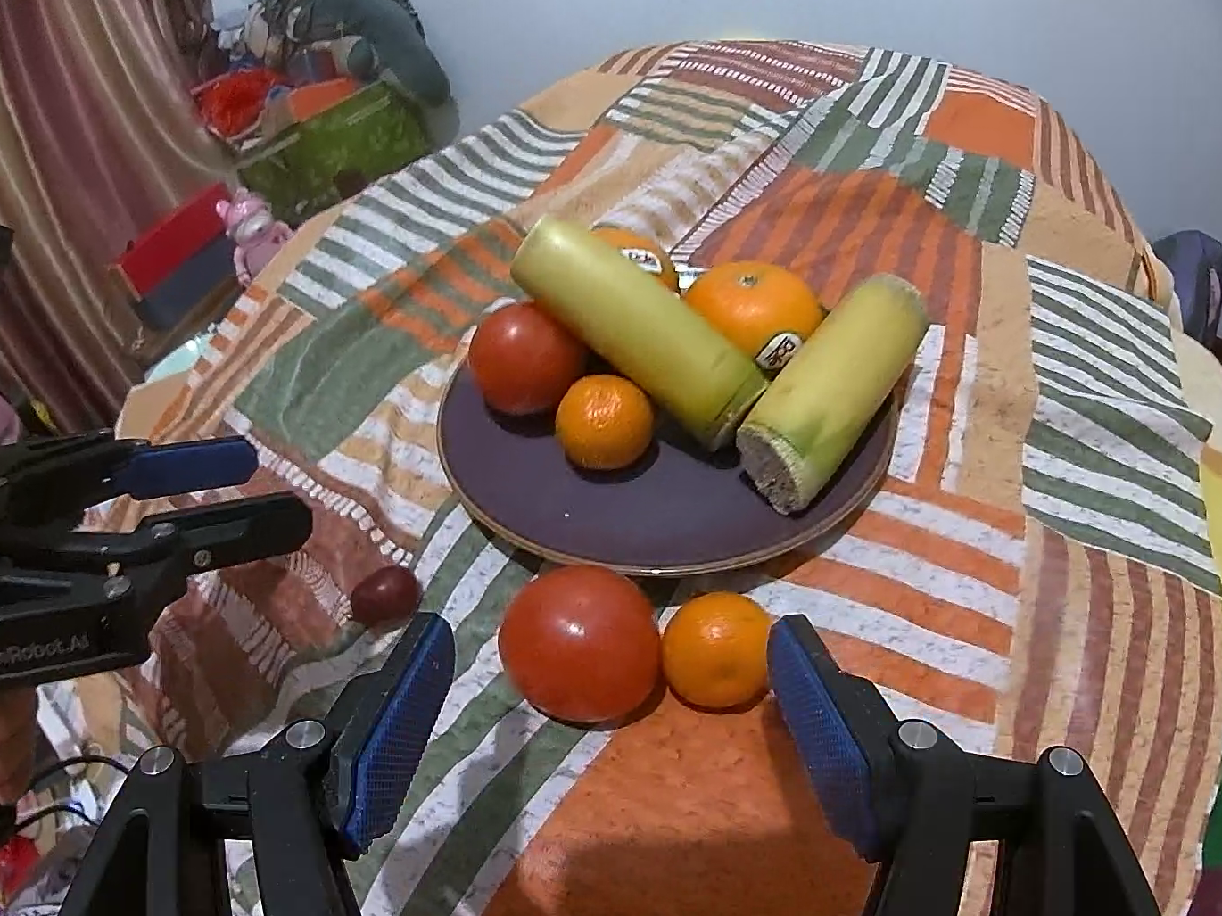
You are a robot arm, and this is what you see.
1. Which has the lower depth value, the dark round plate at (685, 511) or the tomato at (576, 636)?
tomato
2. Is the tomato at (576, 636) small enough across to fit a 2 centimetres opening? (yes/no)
No.
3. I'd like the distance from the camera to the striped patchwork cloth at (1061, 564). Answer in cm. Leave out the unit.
15.4
